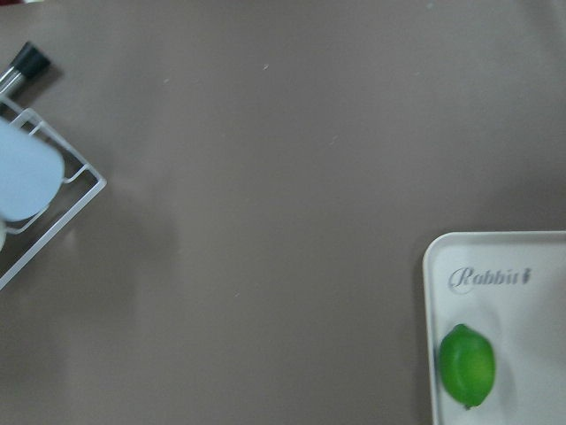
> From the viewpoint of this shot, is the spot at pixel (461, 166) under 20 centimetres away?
nope
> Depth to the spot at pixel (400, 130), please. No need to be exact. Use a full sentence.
Looking through the camera, the spot at pixel (400, 130) is about 47 centimetres away.
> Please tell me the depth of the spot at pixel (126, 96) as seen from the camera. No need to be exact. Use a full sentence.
The distance from the camera to the spot at pixel (126, 96) is 49 centimetres.
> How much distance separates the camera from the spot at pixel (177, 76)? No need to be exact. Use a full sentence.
The camera sees the spot at pixel (177, 76) at a depth of 49 centimetres.
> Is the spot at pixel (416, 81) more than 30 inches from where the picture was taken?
nope
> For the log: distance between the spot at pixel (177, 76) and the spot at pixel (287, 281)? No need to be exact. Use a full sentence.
distance from the spot at pixel (177, 76) to the spot at pixel (287, 281) is roughly 27 centimetres
